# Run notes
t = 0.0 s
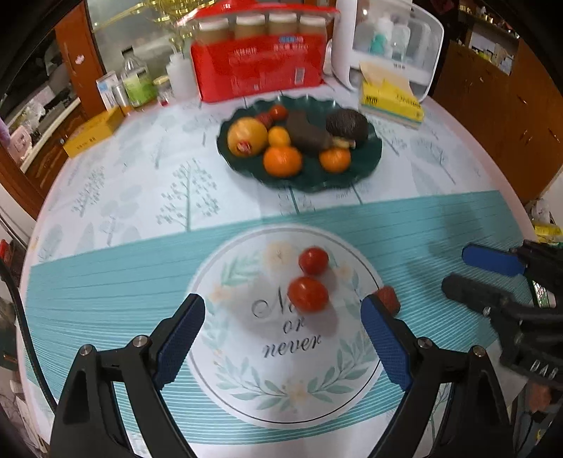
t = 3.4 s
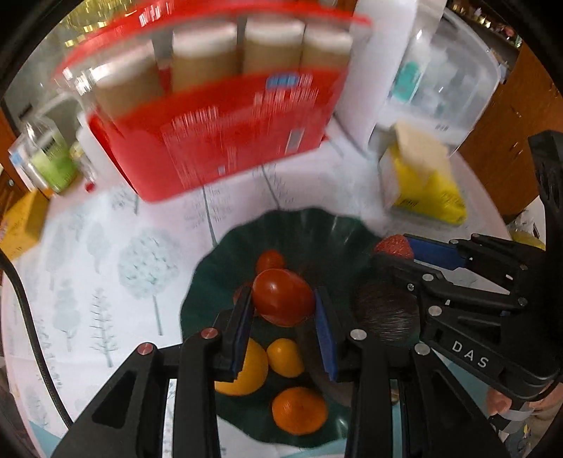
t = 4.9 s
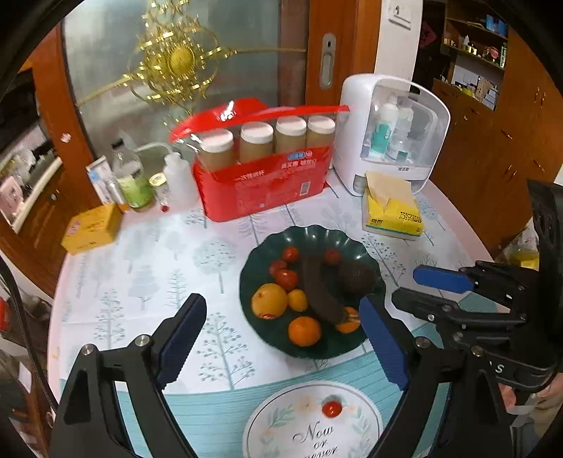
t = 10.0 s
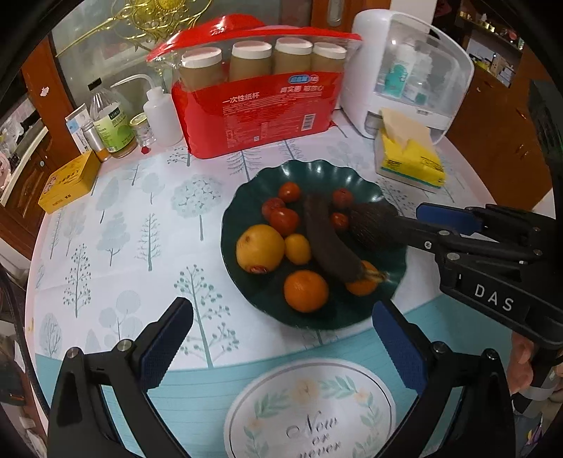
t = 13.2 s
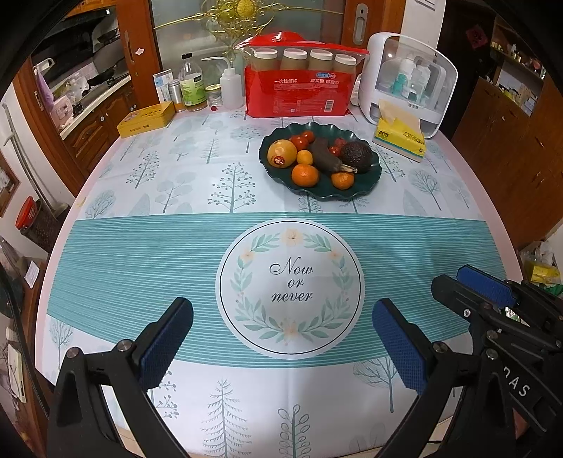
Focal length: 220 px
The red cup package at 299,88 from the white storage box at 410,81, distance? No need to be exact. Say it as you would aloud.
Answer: thirty-three centimetres
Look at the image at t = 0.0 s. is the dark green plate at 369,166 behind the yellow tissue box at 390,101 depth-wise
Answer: nope
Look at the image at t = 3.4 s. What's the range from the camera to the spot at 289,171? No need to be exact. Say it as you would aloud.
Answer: twenty-nine centimetres
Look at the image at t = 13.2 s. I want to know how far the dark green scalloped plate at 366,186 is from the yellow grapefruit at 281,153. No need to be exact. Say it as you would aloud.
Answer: sixteen centimetres
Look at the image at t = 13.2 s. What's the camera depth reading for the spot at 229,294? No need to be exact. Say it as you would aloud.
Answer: twenty-seven centimetres
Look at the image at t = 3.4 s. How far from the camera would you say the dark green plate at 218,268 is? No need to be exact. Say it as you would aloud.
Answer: twenty centimetres
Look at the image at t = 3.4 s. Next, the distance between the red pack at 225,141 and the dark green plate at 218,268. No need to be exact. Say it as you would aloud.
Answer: thirteen centimetres
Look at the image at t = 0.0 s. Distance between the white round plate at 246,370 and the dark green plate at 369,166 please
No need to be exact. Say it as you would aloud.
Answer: twenty-seven centimetres
